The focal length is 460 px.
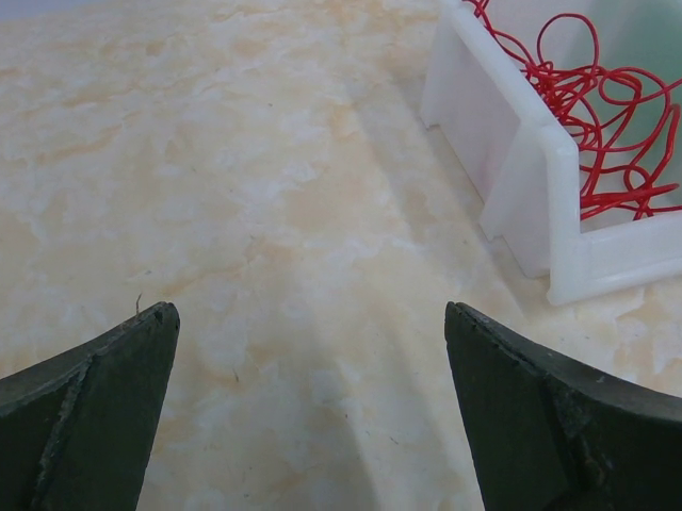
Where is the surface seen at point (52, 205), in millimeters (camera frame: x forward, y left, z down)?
(260, 171, -29)

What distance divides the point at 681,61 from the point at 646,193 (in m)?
0.072

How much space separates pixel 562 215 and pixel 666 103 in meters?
0.104

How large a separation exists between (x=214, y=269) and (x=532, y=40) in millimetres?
231

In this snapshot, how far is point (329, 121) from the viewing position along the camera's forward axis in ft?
0.988

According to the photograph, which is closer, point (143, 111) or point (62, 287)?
point (62, 287)

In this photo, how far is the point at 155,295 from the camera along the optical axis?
0.229m

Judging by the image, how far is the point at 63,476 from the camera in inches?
3.11

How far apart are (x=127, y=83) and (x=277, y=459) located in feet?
0.919

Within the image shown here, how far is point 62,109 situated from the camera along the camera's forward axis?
307mm

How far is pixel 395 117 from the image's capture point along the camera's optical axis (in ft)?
0.998

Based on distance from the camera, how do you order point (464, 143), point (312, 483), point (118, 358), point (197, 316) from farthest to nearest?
point (464, 143) → point (197, 316) → point (312, 483) → point (118, 358)

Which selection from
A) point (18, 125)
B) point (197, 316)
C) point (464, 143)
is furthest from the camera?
point (18, 125)

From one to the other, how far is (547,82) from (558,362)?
216 mm

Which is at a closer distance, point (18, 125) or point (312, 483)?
point (312, 483)

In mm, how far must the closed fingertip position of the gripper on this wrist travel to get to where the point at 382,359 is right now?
77

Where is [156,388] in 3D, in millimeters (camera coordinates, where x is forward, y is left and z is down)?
(127, 52, 38)

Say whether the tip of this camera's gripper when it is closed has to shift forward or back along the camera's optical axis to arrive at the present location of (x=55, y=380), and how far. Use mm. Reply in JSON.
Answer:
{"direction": "back", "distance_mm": 68}

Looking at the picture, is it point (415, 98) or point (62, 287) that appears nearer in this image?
point (62, 287)

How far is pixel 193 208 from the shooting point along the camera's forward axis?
26.0 centimetres

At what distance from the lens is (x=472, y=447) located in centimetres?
12.7

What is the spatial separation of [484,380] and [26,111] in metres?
0.345

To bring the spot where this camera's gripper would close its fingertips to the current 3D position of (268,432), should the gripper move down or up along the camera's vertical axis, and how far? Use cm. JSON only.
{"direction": "down", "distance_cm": 5.6}

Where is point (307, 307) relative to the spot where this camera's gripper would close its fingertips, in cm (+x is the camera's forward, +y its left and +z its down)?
(7.9, 0.6, 0.6)

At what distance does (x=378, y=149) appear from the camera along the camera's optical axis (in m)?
0.288

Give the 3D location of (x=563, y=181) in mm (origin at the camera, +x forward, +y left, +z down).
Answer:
(184, -86, -29)

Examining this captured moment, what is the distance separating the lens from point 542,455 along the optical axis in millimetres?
89
